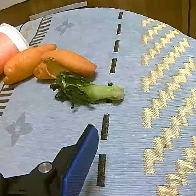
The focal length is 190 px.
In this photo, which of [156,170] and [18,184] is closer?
[18,184]

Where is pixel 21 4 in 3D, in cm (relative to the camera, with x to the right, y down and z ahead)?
(-19.1, -20.2, 38.6)

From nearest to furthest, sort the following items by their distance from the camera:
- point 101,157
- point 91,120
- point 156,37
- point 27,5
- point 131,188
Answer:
point 131,188 < point 101,157 < point 91,120 < point 156,37 < point 27,5

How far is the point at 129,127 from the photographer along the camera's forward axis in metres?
0.162

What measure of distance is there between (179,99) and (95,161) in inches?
3.63

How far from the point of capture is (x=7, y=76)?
0.244 m

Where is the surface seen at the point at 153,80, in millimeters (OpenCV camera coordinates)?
(56, -17, 189)

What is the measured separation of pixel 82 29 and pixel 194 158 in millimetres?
255

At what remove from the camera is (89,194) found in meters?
0.134

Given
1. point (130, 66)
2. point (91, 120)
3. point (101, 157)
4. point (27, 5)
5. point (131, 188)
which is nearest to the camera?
point (131, 188)

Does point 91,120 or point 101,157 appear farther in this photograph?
point 91,120

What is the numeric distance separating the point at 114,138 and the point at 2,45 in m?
0.227

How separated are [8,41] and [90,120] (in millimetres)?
197

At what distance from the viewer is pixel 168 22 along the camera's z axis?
1.326 feet

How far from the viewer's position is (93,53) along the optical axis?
252 millimetres

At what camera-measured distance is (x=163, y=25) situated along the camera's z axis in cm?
25.4

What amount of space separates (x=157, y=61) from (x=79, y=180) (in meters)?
0.160

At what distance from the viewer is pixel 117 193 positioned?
129 millimetres

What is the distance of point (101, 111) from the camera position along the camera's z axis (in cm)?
18.3

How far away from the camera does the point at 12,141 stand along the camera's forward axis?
194 millimetres

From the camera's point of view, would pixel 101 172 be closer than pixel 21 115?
Yes

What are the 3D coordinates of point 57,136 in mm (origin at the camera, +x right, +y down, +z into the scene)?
(-40, 36, 180)

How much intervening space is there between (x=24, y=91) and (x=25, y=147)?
0.085 meters
